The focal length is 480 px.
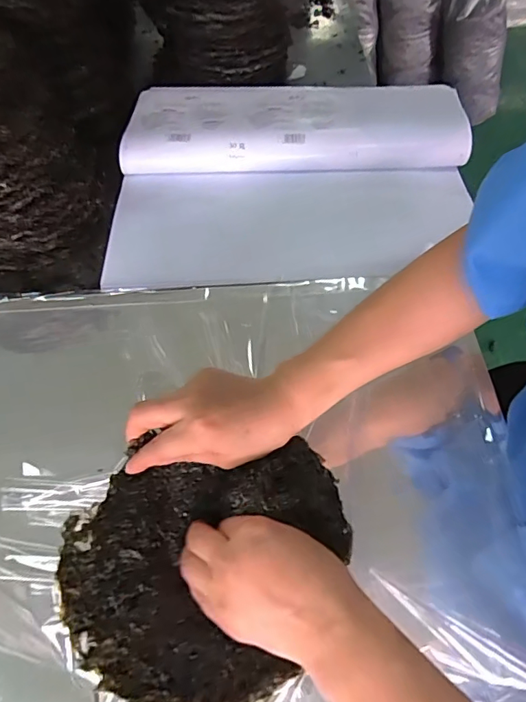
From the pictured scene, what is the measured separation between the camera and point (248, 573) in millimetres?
307

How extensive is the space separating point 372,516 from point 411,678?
30.1 centimetres

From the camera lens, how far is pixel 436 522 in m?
0.540

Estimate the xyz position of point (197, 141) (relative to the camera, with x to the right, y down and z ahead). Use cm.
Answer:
(-9.0, -29.8, 67.0)

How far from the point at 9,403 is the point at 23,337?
0.249 ft

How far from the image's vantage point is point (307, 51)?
0.908m

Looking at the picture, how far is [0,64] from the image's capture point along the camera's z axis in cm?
46.3

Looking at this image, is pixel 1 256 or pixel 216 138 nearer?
pixel 1 256

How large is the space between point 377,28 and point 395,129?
1.343m

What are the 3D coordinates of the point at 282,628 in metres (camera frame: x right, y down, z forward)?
(0.013, 0.161, 0.297)

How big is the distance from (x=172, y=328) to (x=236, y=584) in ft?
0.956

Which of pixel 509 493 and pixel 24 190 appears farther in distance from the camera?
pixel 24 190

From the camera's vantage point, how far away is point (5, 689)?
38.3 centimetres

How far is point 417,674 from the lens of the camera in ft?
0.883

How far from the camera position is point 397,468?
0.591m

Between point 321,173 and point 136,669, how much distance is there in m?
0.597

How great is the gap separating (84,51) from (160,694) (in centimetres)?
74.5

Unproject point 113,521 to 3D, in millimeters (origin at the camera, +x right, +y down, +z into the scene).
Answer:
(-107, 122, 368)

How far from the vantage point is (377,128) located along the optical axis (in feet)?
2.238

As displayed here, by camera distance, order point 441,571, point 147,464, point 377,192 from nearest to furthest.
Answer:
point 147,464, point 441,571, point 377,192

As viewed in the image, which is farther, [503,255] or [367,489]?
[367,489]

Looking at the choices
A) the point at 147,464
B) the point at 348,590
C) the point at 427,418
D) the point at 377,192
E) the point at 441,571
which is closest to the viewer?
the point at 348,590

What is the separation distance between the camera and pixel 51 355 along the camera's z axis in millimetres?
517
